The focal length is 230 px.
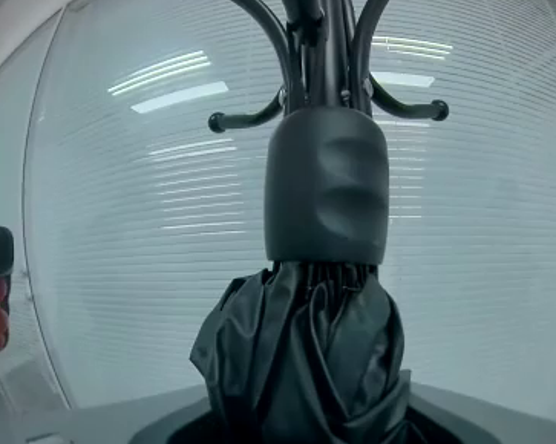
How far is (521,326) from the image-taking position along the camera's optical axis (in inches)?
14.46

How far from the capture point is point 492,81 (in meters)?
0.425

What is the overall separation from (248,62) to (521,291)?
92.6cm

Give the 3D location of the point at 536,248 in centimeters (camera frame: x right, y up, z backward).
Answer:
(65.8, -3.2, -37.3)

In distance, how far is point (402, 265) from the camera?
47.4 centimetres

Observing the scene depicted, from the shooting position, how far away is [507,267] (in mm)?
398

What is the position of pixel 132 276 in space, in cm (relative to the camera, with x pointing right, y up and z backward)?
(-41.0, -13.4, -60.1)

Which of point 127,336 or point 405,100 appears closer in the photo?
point 405,100

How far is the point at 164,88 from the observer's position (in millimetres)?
605

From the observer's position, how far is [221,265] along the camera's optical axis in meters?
0.545

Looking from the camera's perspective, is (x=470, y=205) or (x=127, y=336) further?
(x=127, y=336)

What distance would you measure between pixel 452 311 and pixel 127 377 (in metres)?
1.005

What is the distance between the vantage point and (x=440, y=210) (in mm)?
457

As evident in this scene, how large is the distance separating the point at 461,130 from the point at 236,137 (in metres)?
0.535

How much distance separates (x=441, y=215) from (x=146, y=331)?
84.1 centimetres

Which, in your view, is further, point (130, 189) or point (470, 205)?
point (130, 189)

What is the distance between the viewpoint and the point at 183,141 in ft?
1.909
